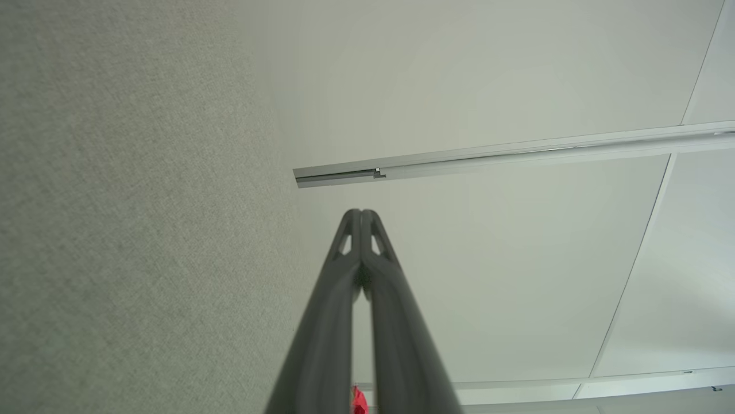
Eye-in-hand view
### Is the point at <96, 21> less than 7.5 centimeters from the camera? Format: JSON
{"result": false}

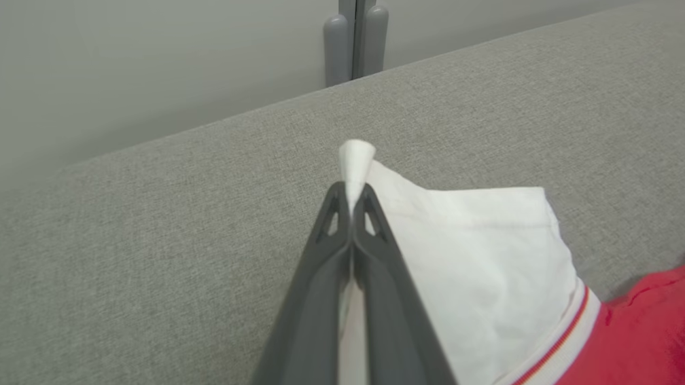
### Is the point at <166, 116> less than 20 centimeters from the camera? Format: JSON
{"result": false}

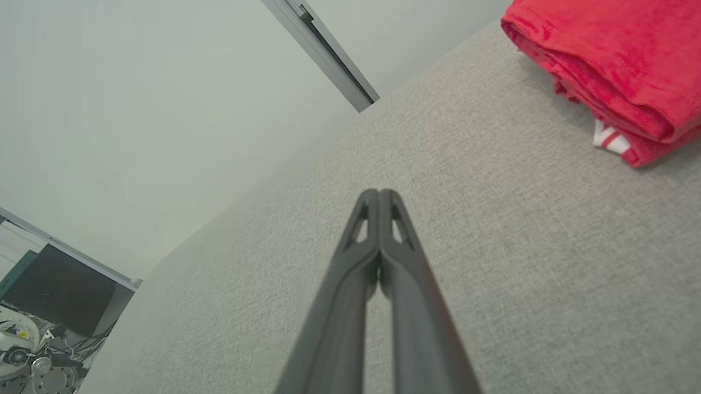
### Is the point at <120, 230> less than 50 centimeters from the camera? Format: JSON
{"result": false}

